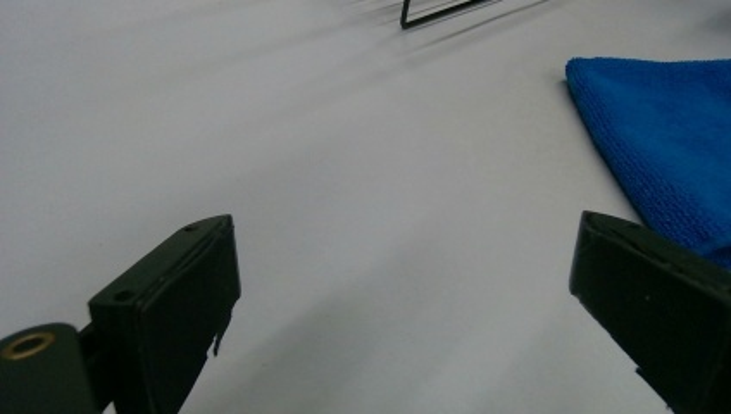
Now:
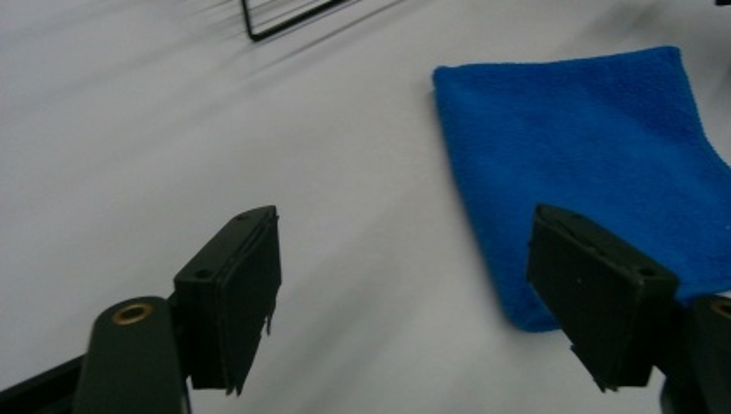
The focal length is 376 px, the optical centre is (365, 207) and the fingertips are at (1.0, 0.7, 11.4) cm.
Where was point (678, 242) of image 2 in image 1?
out of view
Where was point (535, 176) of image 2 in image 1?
[676, 148]
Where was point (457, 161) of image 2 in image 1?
[604, 132]
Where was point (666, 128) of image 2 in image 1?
out of view
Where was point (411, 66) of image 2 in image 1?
[541, 59]
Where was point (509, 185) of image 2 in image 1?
[656, 152]
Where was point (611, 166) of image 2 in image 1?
out of view
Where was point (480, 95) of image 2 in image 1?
[614, 82]
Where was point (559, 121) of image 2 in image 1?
[686, 110]
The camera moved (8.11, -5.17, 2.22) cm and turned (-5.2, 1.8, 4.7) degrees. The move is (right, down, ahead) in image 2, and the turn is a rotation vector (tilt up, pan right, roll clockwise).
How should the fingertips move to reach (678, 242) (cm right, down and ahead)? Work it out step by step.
Same point in image 1: out of view, so can't triangulate
Depth by eye ~ 17.7 cm
Right of the camera ~ 14.9 cm
Down from the camera ~ 1.7 cm
From the fingertips = (right, down, depth) - fingertips = (14.9, 1.7, 17.7) - (1.0, 0.7, 11.4) = (13.9, 1.0, 6.3) cm
If I closed now, would that point be between the fingertips? no
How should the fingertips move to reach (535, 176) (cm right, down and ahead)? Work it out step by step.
Same point in image 1: (676, 148)
Lens distortion: small
Corrected for the turn = (676, 148) rotated by (5.2, -1.8, -4.7) degrees = (656, 89)
Disparity in x = 656 - 535 = 121 px
Pixels from centre = 656 - 365 = 291 px
Depth = (focal length * move right - pixels from centre * move ahead) / disparity = (376 * 8.11 - 291 * 2.22) / 121 = (3049.36 - 646.02) / 121 = 2403.34 / 121 = 19.9 cm
Right of the camera = (x - centre x) * depth / focal length = (535 - 365) * 19.9 / 376 = 9.0 cm
Down from the camera = (y - centre y) * depth / focal length = (176 - 207) * 19.9 / 376 = -1.6 cm
From the fingertips = (right, down, depth) - fingertips = (9.0, -1.6, 19.9) - (1.0, 0.7, 11.4) = (8.0, -2.3, 8.5) cm
If I closed now, would that point be between the fingertips? no
